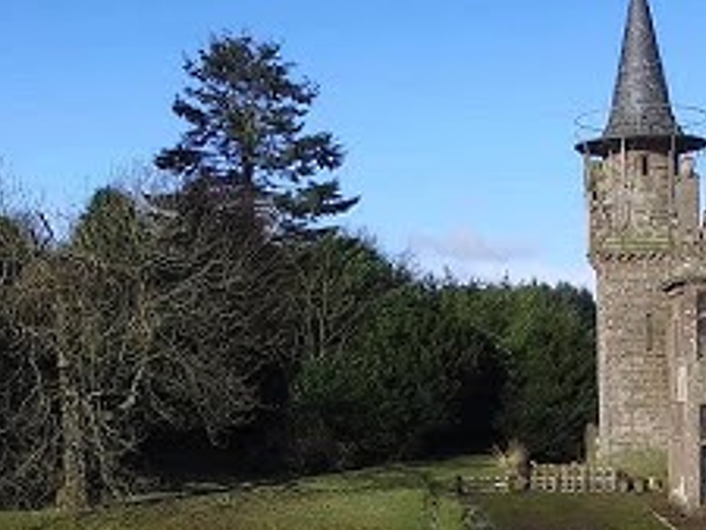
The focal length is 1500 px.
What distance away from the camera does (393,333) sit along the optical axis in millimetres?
50185

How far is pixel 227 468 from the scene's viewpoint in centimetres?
4849

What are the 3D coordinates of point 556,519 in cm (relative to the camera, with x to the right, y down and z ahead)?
(477, 594, 3444)

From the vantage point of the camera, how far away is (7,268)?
123 ft

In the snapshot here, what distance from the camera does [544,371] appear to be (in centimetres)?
5113

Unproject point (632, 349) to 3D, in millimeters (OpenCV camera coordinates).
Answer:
(7823, 2362, 41469)

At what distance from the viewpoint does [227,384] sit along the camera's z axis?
38.6 meters

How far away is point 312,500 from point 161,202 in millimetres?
10760

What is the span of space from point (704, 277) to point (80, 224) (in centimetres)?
1536

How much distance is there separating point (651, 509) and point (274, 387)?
19487 mm

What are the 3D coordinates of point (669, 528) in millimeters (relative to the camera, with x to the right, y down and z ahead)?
(6972, 5786, 32218)

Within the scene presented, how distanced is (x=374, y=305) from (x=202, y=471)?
993 centimetres

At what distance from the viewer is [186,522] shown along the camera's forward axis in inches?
1227

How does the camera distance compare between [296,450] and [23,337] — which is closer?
[23,337]

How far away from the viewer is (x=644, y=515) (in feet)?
113

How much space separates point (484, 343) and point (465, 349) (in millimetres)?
2435

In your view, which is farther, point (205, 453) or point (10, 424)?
point (205, 453)

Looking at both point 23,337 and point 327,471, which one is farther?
point 327,471

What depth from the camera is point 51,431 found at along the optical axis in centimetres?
3640

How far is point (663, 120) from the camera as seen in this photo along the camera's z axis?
4249 cm

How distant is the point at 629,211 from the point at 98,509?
664 inches
